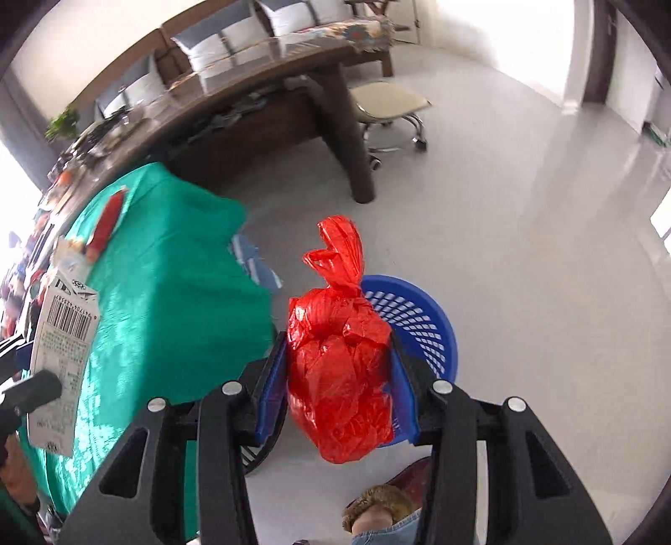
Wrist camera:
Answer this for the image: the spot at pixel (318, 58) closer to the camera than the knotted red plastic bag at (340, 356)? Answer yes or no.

No.

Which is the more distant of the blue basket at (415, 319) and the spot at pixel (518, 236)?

The spot at pixel (518, 236).

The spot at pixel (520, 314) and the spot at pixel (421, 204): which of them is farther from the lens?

The spot at pixel (421, 204).

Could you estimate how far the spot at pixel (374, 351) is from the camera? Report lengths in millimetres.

99 mm.

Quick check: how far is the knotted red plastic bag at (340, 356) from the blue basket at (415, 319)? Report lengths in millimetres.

355 mm.

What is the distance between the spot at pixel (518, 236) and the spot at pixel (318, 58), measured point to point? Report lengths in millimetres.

710 mm.

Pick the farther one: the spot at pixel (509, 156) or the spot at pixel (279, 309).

The spot at pixel (509, 156).

